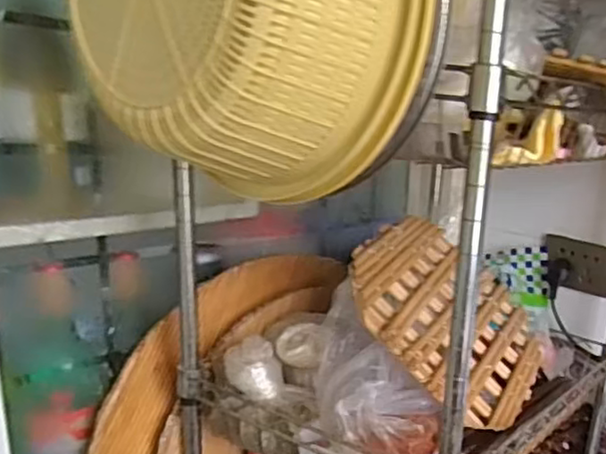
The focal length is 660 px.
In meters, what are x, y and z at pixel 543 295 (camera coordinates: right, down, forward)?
(0.370, 0.103, 0.978)

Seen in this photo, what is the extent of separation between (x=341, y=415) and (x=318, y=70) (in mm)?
322

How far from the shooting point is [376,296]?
2.251 feet

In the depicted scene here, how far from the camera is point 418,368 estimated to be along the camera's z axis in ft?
2.149

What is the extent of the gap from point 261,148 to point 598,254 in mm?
660

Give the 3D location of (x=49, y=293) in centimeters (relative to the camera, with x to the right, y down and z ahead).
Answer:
(-24.9, 7.4, 74.8)

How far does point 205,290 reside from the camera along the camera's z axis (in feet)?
2.729

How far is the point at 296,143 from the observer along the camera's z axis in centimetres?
48.1

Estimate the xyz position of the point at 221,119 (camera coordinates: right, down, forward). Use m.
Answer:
(-0.046, -0.064, 0.452)

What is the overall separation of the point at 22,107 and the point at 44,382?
0.883 feet

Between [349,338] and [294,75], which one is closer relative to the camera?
[294,75]

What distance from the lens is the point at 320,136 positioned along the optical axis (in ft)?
1.575

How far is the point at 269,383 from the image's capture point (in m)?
0.706

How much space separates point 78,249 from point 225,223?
0.185 metres

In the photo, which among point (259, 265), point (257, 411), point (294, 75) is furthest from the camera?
point (259, 265)

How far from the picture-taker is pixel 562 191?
3.328 feet

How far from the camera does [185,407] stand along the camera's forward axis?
751 mm

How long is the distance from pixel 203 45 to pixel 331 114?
3.41 inches

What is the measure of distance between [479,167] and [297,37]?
0.153 meters

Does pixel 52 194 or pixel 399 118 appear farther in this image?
pixel 52 194

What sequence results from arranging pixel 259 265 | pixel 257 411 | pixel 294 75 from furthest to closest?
pixel 259 265, pixel 257 411, pixel 294 75

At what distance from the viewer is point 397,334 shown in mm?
656
